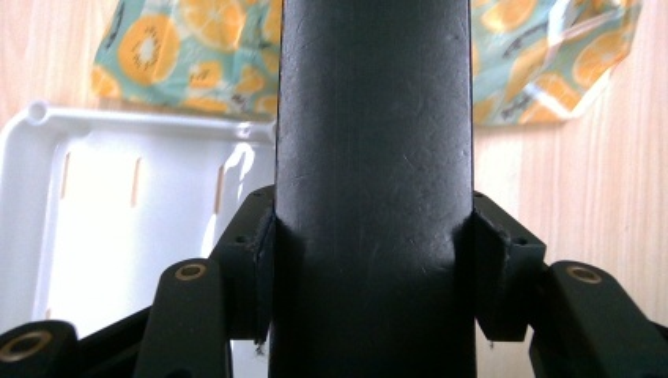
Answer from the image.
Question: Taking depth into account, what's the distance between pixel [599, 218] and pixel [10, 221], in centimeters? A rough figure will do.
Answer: The distance is about 41cm.

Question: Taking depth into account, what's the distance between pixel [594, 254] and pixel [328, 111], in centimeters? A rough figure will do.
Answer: The distance is about 24cm.

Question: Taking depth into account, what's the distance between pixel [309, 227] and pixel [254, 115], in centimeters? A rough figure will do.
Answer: The distance is about 16cm.

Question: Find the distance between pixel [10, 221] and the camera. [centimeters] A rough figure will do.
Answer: 23cm or so.

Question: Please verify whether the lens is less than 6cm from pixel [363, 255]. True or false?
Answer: false

